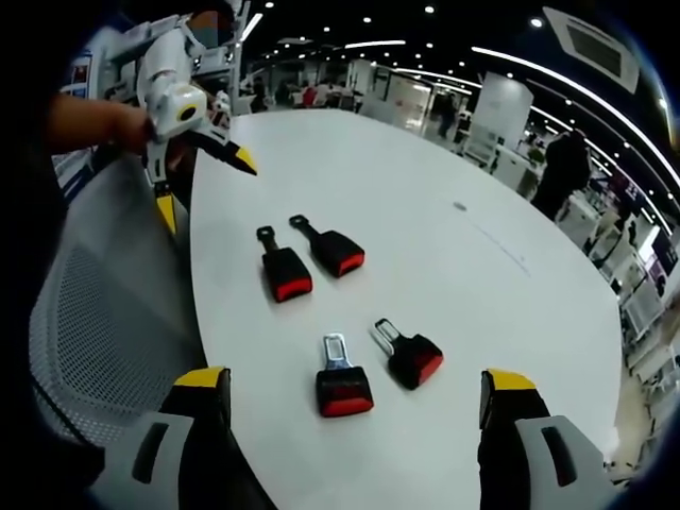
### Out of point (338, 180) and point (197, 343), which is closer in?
Point (197, 343).

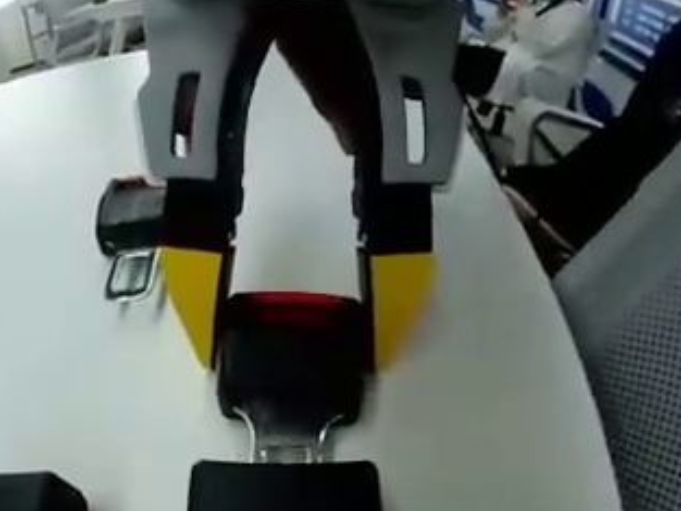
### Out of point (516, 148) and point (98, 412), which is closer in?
Point (98, 412).

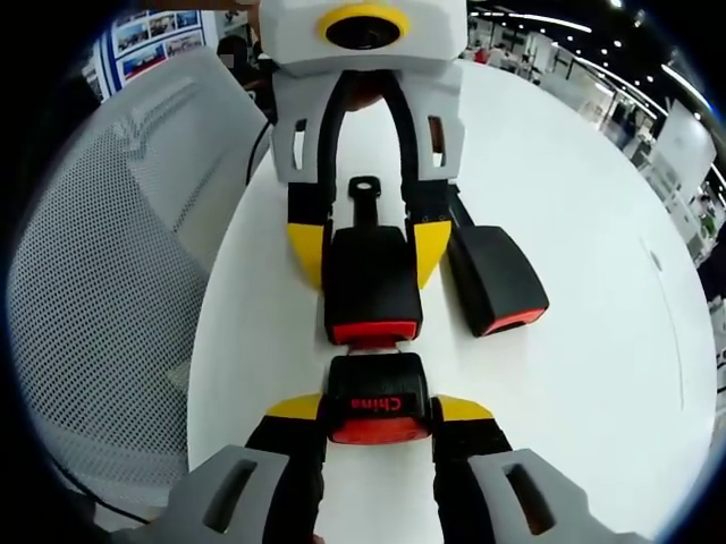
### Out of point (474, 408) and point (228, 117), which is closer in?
Point (474, 408).

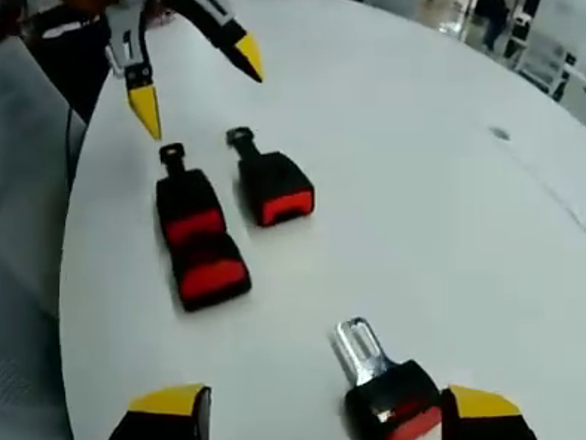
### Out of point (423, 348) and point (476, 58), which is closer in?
Point (423, 348).

